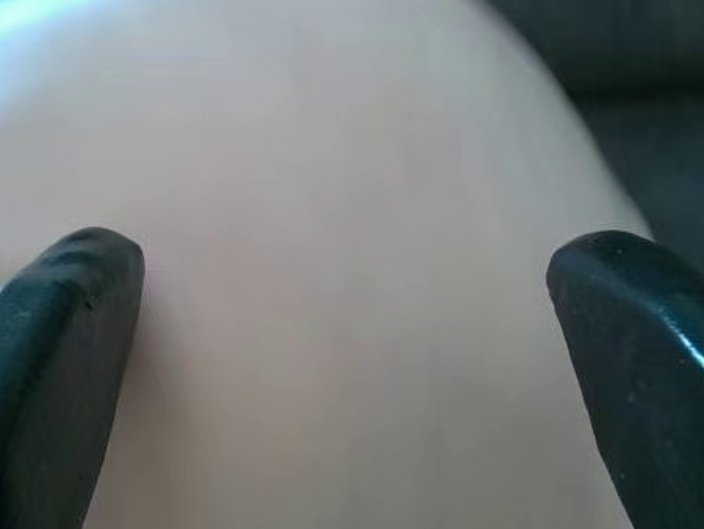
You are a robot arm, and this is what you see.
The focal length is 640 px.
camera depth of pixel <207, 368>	0.10 metres.
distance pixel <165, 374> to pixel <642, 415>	0.06 metres.
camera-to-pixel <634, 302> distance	0.08 metres.
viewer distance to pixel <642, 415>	0.08 metres.
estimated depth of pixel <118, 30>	0.14 metres.
